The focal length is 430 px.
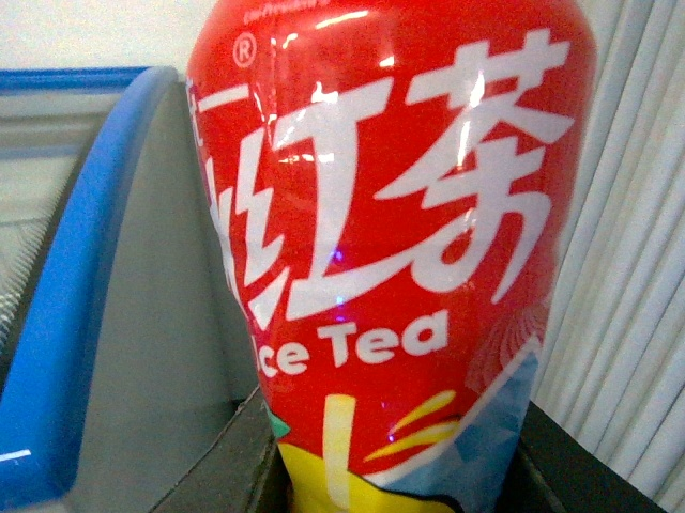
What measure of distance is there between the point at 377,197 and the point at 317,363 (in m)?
0.025

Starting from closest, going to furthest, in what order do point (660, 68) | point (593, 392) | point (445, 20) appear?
point (445, 20) < point (660, 68) < point (593, 392)

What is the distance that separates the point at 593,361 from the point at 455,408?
0.547 m

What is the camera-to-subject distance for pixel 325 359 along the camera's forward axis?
2.42 inches

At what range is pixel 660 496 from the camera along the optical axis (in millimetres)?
444

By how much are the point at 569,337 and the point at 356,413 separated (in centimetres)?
57.7

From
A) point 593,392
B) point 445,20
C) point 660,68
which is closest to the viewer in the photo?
point 445,20

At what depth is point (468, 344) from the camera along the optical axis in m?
0.060

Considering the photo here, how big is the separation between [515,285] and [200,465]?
0.176 feet

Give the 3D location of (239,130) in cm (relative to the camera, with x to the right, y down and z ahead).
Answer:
(-1.5, -1.9, 6.2)

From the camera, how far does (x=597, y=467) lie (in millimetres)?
64

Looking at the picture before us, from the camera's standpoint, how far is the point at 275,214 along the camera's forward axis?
0.062 metres

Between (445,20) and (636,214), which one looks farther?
(636,214)

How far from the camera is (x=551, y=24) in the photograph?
0.175ft

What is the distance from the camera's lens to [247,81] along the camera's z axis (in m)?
0.060

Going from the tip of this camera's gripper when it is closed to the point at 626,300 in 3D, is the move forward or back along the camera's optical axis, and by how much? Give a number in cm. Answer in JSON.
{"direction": "forward", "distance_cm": 35.9}

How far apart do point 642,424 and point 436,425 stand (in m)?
0.521

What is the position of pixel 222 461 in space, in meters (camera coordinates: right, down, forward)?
(-0.018, 0.030, 0.065)

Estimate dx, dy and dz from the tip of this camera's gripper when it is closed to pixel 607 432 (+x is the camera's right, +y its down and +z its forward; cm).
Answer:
(30.6, 18.0, 40.0)

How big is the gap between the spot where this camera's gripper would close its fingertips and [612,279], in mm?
478

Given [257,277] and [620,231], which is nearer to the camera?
[257,277]

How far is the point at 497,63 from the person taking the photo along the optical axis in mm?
53

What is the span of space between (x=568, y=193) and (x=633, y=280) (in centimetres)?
47.6

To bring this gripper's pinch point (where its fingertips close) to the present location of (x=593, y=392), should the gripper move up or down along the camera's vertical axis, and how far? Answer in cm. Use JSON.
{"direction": "down", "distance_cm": 13.9}

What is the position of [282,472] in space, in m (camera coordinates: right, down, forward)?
(-0.011, 0.037, 0.073)

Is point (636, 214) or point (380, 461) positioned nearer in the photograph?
point (380, 461)

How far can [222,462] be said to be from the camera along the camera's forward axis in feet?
0.211
